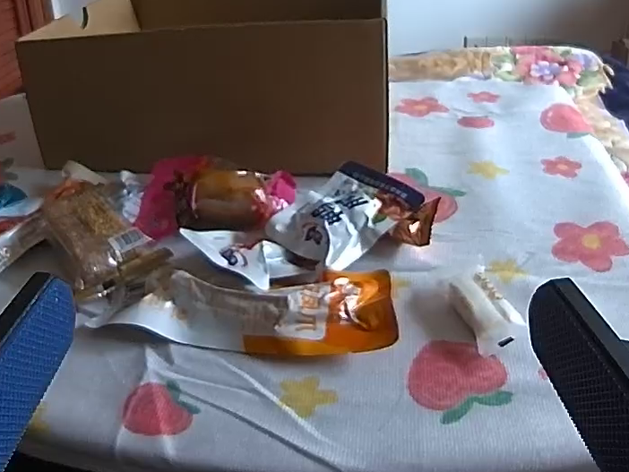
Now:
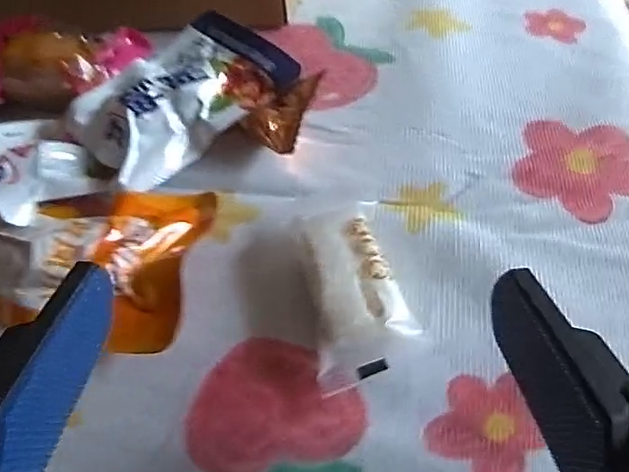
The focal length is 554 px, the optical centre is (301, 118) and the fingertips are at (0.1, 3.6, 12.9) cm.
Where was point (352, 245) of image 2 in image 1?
[481, 285]
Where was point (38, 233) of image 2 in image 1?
[286, 292]
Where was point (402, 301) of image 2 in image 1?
[513, 308]
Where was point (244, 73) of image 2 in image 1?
[387, 200]
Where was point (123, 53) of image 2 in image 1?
[279, 187]
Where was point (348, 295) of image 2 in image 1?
[487, 308]
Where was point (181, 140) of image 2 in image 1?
[356, 240]
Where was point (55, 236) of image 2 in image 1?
[300, 292]
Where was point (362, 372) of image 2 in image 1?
[501, 344]
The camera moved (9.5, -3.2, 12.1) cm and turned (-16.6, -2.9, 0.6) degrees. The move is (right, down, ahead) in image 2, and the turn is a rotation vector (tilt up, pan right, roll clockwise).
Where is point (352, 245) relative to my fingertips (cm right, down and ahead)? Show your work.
Match in image 1: (481, 285)
Lens distortion: too large to triangulate
Estimated depth ≈ 16.2 cm
Right of the camera = (x − centre x) × depth ÷ focal length = (352 − 301) × 16.2 ÷ 554 = 1.5 cm
Down from the camera = (y − centre y) × depth ÷ focal length = (245 − 118) × 16.2 ÷ 554 = 3.7 cm
Offset = (right, down, depth) − fingertips = (1.5, 3.7, 16.2) − (0.1, 3.6, 12.9) = (1.4, 0.1, 3.3) cm
Between the fingers? no
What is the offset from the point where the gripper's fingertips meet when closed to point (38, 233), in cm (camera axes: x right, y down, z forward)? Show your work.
Match in image 1: (286, 292)
Lens distortion: too large to triangulate
Estimated depth ≈ 16.7 cm
Right of the camera ≈ -8.7 cm
Down from the camera ≈ 3.8 cm
Offset = (right, down, depth) − fingertips = (-8.7, 3.8, 16.7) − (0.1, 3.6, 12.9) = (-8.8, 0.2, 3.8) cm
Between the fingers? no
